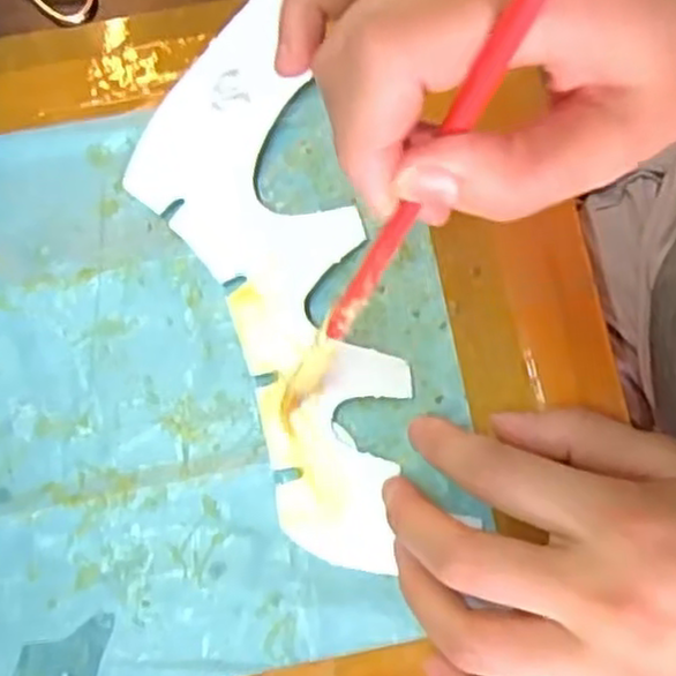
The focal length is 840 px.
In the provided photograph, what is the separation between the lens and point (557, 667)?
0.780 ft

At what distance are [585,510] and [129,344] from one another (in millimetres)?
163

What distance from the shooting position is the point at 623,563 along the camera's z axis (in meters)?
0.231

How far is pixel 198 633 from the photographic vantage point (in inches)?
10.91

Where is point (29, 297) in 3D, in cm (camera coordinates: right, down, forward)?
(-11.0, -1.5, 30.1)

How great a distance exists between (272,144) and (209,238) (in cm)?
4.3

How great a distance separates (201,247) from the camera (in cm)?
30.4

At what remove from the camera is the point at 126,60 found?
0.322 meters

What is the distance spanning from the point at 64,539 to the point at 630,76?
22.4 cm

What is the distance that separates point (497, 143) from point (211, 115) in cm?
15.8

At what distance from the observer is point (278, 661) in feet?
0.899

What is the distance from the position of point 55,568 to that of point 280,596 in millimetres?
76

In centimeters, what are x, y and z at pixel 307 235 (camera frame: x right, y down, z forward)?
(-1.1, -3.6, 30.0)

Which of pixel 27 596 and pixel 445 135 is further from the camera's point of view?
pixel 27 596

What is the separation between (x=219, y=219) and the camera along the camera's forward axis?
30.4 cm

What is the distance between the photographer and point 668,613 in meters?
0.233

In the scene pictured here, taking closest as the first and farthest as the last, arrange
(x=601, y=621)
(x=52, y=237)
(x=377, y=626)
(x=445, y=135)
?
(x=445, y=135), (x=601, y=621), (x=377, y=626), (x=52, y=237)

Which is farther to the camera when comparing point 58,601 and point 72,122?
point 72,122

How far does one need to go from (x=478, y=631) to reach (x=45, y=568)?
0.144m

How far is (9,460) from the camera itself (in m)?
0.292

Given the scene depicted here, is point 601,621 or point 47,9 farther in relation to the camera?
point 47,9

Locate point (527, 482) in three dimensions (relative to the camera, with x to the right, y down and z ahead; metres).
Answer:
(0.055, 0.042, 0.243)

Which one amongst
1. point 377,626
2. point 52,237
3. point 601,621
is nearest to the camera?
point 601,621
